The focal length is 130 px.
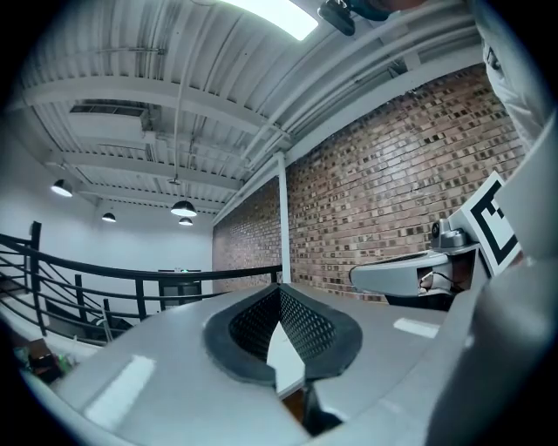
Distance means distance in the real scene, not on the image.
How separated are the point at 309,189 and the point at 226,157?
1.923m

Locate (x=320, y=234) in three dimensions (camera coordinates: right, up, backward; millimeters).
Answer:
(442, -151, -1318)

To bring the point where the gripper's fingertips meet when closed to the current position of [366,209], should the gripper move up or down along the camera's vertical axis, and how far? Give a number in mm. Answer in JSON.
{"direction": "up", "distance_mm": 142}

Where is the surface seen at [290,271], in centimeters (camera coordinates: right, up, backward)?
(16.6, -64.7, -159.2)

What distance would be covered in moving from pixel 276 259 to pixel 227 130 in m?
2.153

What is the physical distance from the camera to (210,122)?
62.28 inches

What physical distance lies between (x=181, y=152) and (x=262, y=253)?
2.125 m

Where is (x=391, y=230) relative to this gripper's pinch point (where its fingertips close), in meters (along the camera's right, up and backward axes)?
(0.832, -0.022, -0.681)

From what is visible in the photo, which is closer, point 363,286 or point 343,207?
point 363,286

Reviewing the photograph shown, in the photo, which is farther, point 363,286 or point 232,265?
point 232,265

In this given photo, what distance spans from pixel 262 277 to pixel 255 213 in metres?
1.208

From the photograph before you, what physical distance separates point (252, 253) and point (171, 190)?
341.4cm

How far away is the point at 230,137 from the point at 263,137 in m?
0.694

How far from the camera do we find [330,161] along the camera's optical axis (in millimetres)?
1286

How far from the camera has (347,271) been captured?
1.027 m

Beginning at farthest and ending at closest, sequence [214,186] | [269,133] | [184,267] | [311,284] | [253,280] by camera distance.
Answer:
[184,267] > [214,186] > [253,280] > [269,133] > [311,284]

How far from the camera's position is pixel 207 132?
176.1cm

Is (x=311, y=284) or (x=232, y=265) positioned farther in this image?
(x=232, y=265)

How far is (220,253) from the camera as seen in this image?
4581 millimetres

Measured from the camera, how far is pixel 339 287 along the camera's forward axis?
3.468 ft

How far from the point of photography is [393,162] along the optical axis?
2.588 ft

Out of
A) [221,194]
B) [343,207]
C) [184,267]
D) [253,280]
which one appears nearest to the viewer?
[343,207]

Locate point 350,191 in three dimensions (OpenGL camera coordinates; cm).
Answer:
(66.4, 26.3, -109.1)

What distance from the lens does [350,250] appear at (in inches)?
41.02

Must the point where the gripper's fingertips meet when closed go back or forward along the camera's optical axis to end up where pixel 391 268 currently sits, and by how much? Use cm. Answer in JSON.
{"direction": "back", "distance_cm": 1.9}

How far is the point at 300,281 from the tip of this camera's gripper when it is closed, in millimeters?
1512

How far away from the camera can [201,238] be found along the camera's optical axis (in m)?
5.553
